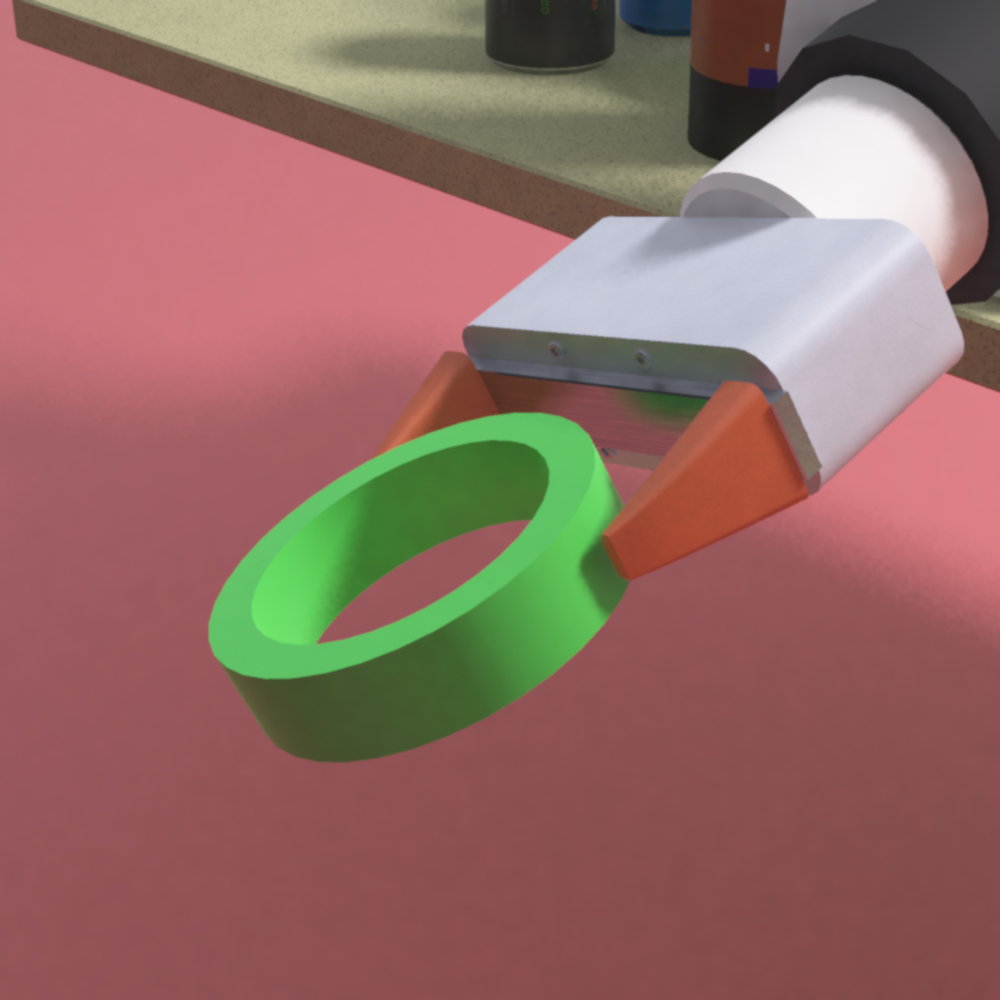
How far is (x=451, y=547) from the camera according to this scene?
6.587 feet

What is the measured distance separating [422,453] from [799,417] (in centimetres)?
10.0

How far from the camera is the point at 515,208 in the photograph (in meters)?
1.00

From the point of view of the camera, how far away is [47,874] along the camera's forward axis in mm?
1564

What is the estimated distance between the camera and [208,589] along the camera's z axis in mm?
1940

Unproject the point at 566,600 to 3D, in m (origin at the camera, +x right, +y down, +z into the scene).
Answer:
(0.014, 0.021, 0.426)

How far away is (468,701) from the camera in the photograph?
0.42m

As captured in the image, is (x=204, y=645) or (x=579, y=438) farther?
(x=204, y=645)

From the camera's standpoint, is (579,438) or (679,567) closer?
(579,438)

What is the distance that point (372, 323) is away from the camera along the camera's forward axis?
8.207 ft

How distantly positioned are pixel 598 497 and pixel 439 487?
66 mm

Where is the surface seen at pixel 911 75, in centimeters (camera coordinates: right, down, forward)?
(10.4, -10.7, 50.7)

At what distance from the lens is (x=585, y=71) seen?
44.33 inches

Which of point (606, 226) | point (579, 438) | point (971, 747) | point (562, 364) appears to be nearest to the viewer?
point (579, 438)

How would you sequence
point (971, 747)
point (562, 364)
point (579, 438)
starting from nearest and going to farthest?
point (579, 438)
point (562, 364)
point (971, 747)

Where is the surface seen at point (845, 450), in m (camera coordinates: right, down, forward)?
(0.078, -0.011, 0.451)

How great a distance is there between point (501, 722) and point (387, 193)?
1.35 meters

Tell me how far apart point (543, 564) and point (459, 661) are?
27mm

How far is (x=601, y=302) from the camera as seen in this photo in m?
0.50

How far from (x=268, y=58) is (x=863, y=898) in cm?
78.8

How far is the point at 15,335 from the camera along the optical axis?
247.8 centimetres

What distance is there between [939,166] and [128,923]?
1.16 metres

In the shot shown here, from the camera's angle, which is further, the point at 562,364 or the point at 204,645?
the point at 204,645
